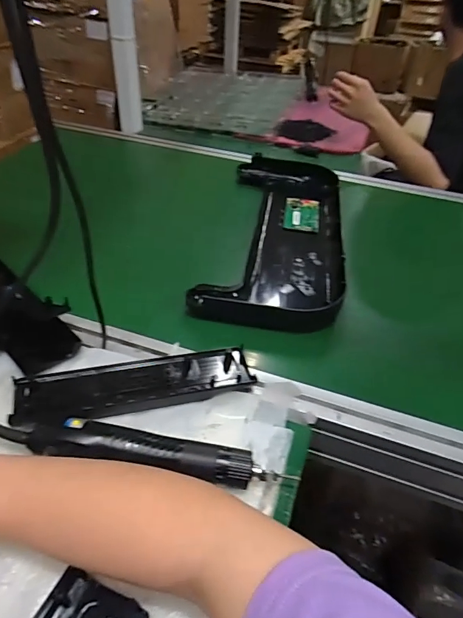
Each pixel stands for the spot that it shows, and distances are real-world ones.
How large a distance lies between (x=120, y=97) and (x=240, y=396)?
89.3 centimetres

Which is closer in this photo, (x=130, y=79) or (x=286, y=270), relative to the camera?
(x=286, y=270)

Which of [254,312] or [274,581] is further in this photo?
[254,312]

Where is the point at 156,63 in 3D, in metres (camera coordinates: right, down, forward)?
(-0.366, -1.201, 2.074)

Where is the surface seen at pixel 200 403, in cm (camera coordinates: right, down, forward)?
(-3.3, 10.1, 44.7)

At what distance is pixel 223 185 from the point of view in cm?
93.0

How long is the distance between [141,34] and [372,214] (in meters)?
1.587

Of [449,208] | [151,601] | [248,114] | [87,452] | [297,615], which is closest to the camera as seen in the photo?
[297,615]

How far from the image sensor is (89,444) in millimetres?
365

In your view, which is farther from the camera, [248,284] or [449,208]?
[449,208]

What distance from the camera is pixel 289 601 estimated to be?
20.9 cm

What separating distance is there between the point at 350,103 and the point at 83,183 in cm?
67.3

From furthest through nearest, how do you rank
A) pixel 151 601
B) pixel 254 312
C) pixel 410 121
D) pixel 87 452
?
pixel 410 121 → pixel 254 312 → pixel 87 452 → pixel 151 601

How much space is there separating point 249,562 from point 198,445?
147 mm

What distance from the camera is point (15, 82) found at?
1.301 m

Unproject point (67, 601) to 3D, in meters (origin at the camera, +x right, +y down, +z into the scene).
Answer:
(-0.117, 0.208, 0.296)

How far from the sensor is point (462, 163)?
105.4 cm

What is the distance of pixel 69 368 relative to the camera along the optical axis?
1.525 ft

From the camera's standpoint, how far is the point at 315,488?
990mm

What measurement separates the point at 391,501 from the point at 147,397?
2.365 ft

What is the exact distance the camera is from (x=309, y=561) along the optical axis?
0.747ft

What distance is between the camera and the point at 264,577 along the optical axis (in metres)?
0.225

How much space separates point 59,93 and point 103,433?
84.40 inches
